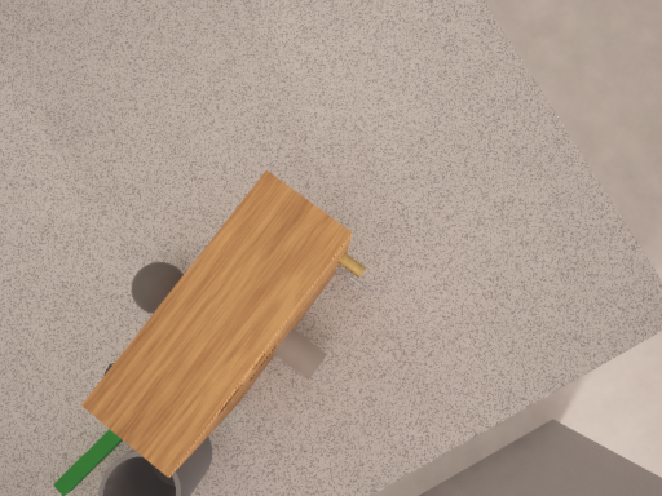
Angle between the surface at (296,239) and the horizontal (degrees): 0
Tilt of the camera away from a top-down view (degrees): 7
